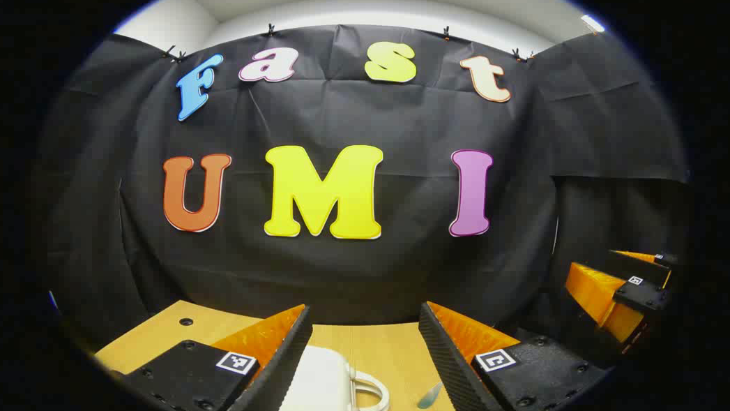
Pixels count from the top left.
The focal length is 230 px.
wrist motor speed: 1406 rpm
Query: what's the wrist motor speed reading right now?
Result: the wrist motor speed is 1406 rpm.
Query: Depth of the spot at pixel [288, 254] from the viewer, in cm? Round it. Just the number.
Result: 56
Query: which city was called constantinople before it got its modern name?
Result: istanbul was formerly called constantinople.
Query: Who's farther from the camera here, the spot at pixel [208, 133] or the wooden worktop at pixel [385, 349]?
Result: spot at pixel [208, 133]
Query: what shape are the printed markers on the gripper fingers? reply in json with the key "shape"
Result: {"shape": "square"}
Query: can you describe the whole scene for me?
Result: a gripper with black and orange fingers is held open over a light wooden table, with a white object with a handle between them. behind it hangs a black cloth with big colourful letters on it that spell "fast umi". another orange and black piece is partly visible on the right.
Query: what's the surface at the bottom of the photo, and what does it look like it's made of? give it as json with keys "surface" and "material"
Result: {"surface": "table", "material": "light wood"}
